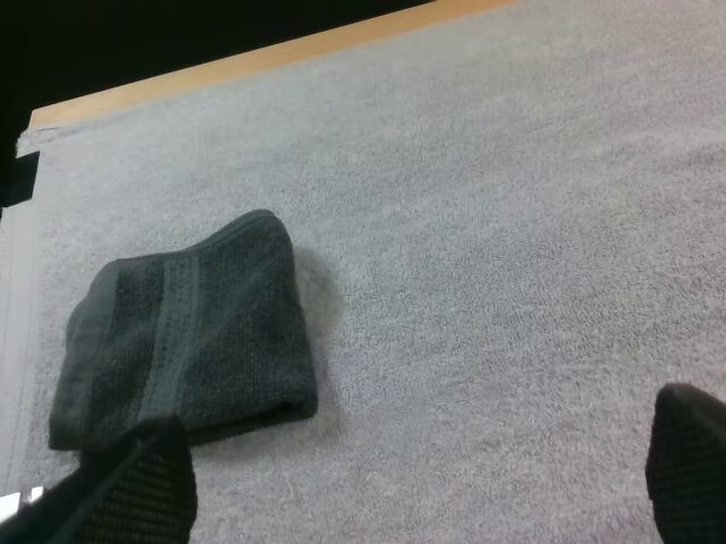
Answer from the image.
Input: The folded dark grey-green towel seen at x=187, y=333: less than 28 inches from camera? Return a boolean.
Output: True
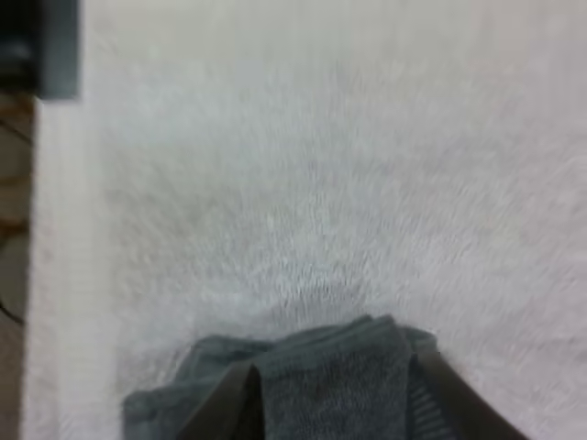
Input: The spot at pixel x=96, y=324: less than 6 inches from camera? Return a boolean.
Output: False
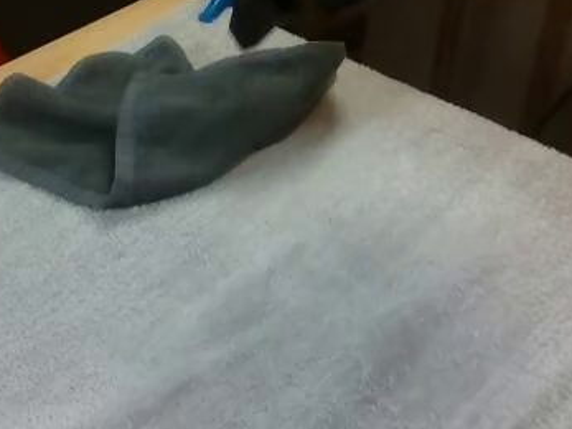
Input: The crumpled towel seen at x=149, y=117: less than 10 inches from camera? Return a boolean.
Output: False
